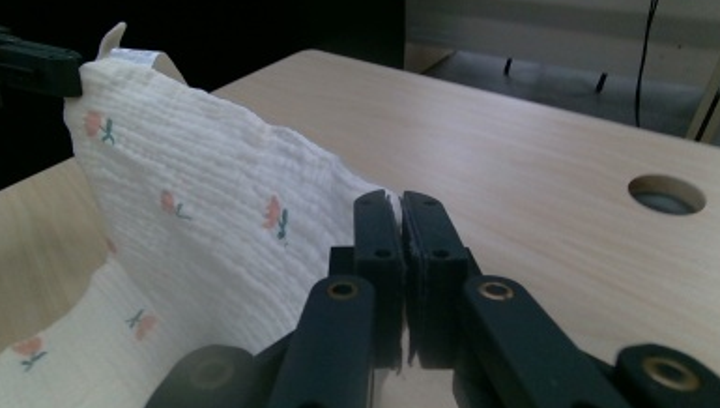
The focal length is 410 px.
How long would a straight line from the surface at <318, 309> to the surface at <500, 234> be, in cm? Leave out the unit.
26.1
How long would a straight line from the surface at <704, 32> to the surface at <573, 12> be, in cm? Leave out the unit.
33.3
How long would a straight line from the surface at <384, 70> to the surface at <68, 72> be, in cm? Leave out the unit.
40.2
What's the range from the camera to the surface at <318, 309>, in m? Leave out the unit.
0.065
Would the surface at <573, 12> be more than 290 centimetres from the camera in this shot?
no
